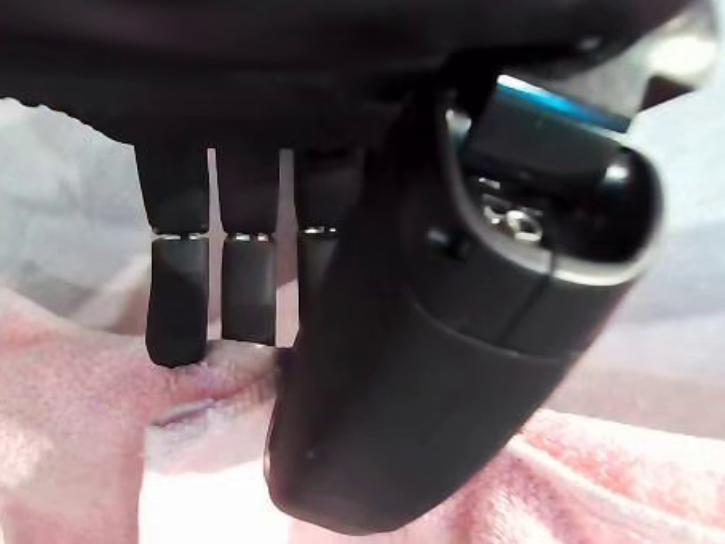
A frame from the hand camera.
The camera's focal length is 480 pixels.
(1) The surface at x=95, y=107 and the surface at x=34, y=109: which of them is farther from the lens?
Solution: the surface at x=34, y=109
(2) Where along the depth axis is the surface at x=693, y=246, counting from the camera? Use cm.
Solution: 14.5 centimeters
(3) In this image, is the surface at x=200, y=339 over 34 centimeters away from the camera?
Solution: no
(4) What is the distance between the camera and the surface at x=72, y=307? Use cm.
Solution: 25.0 centimeters
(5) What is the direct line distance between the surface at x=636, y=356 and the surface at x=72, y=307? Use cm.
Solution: 26.1 centimeters
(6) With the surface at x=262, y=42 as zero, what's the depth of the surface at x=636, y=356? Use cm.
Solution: 11.6 centimeters
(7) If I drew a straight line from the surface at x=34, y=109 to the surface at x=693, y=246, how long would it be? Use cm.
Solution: 26.0 centimeters
